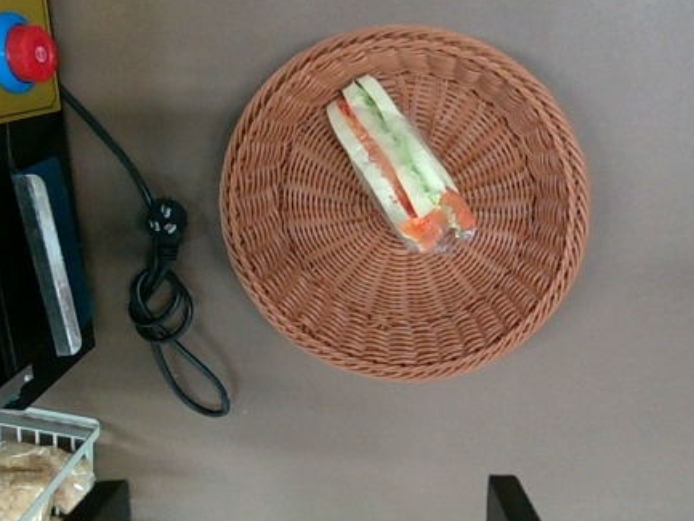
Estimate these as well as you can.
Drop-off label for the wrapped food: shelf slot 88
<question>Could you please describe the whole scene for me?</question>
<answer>A round wicker basket holding a wrapped sandwich sits on a plain grey surface. To its left are a black cable with a plug and a dark object with a red button on a yellow panel. Part of a white rack holding wrapped items shows in the lower left corner.</answer>
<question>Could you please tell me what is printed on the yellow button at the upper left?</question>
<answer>The button is red, not yellow.</answer>
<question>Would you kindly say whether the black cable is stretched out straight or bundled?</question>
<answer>Bundled in a loose knot.</answer>
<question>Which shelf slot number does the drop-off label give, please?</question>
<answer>The label gives shelf slot 88.</answer>
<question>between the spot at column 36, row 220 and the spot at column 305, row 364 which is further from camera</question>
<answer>the spot at column 305, row 364</answer>
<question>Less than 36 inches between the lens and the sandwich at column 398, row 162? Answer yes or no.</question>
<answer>yes</answer>
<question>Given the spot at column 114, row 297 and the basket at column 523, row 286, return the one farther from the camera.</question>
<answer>the spot at column 114, row 297</answer>
